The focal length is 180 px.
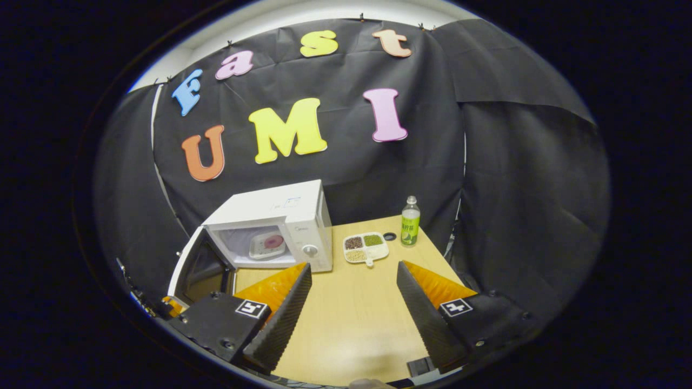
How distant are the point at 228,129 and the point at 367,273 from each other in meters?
0.967

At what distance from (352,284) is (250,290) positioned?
45.2cm

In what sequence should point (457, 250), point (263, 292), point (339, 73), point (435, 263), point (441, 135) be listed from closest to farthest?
point (263, 292) → point (435, 263) → point (339, 73) → point (441, 135) → point (457, 250)

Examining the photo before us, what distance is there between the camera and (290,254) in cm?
58.1

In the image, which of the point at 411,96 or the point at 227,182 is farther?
the point at 227,182

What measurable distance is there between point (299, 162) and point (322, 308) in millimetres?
695

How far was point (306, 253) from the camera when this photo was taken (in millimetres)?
473

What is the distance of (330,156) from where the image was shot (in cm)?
79.0

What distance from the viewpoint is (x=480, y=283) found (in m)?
0.706

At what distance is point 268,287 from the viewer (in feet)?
0.311

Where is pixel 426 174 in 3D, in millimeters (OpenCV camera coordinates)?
(418, -147, 834)

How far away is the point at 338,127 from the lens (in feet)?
2.418

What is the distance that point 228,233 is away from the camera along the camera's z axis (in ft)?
1.759

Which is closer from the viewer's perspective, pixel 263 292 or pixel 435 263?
pixel 263 292

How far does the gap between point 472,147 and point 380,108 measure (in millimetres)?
524

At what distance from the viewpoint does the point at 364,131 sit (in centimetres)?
74.5

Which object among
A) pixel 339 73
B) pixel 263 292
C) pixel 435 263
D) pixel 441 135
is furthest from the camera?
pixel 441 135

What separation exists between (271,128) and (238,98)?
0.281 meters

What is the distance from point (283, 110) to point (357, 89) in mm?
371

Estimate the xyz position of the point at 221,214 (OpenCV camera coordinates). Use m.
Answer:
(-0.464, 0.064, 0.513)

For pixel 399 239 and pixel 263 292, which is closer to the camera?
pixel 263 292

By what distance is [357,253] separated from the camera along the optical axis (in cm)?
59.1

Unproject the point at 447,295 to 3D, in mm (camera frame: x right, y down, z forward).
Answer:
(61, 67, 77)
